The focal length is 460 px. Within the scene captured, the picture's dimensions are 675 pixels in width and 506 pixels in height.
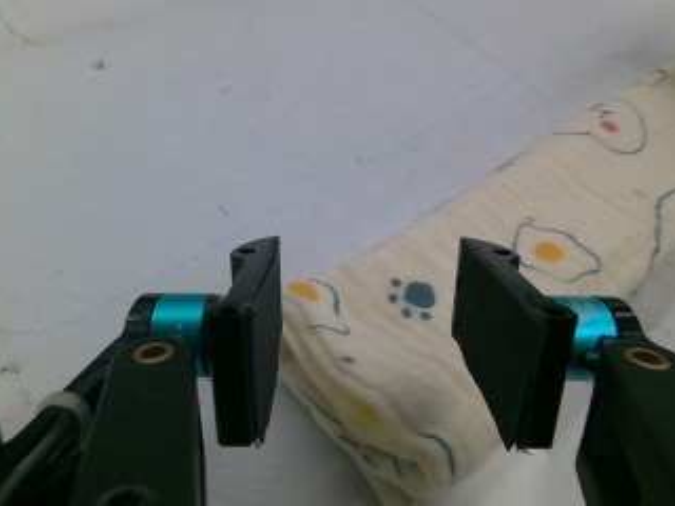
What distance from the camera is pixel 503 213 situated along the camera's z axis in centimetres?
17.3

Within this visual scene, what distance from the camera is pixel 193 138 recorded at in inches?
7.65

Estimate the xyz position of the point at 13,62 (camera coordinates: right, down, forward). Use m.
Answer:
(-0.146, -0.086, 0.200)

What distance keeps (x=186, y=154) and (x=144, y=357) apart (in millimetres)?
140

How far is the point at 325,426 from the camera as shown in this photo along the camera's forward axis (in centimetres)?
12.8

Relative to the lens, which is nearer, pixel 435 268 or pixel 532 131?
pixel 435 268

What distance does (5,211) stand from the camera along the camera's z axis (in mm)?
158

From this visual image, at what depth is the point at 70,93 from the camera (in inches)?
7.72

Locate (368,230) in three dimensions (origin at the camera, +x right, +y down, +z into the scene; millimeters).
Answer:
(12, -9, 184)

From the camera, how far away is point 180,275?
6.20 inches

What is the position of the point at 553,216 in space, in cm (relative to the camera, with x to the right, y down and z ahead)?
(8.2, -1.4, 17.6)

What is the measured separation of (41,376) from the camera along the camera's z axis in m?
0.131

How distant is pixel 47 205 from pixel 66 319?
0.158 feet

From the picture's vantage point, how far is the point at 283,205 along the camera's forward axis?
18.3 centimetres

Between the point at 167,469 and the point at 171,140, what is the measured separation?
16.9 cm

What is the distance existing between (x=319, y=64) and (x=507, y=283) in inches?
7.62

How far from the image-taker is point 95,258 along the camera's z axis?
155 millimetres

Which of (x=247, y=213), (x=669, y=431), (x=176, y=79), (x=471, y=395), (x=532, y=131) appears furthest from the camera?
(x=532, y=131)

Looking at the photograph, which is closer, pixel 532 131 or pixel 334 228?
pixel 334 228

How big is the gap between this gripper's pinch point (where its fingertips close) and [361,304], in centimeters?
2.7

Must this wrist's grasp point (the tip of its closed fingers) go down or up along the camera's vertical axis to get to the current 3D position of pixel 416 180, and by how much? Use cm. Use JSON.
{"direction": "up", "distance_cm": 4.0}

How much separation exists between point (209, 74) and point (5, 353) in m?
0.150

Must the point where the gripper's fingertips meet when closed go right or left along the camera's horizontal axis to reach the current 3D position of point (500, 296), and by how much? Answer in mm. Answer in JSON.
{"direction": "right", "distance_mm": 23}

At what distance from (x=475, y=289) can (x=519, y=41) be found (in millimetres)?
261

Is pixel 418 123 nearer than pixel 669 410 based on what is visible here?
No

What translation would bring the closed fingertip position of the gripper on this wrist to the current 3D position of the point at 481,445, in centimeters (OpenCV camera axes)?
(3.0, 4.1, 0.1)

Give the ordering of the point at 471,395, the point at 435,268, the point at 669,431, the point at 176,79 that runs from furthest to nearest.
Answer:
the point at 176,79 > the point at 435,268 > the point at 471,395 > the point at 669,431
